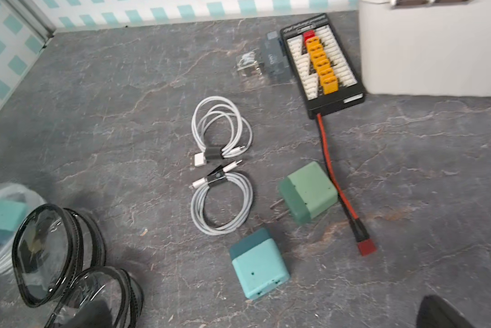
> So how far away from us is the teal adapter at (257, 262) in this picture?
11 in or so.
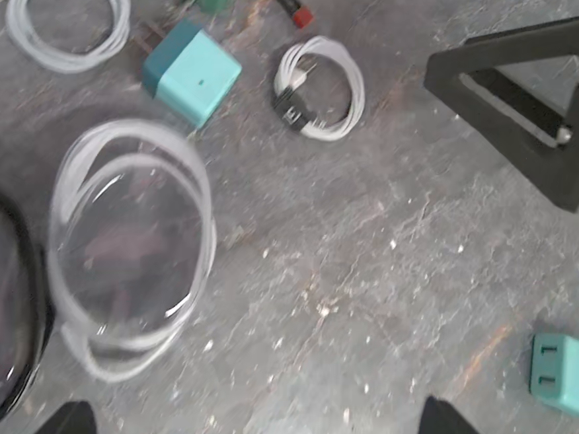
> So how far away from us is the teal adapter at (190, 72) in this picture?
10 in or so.
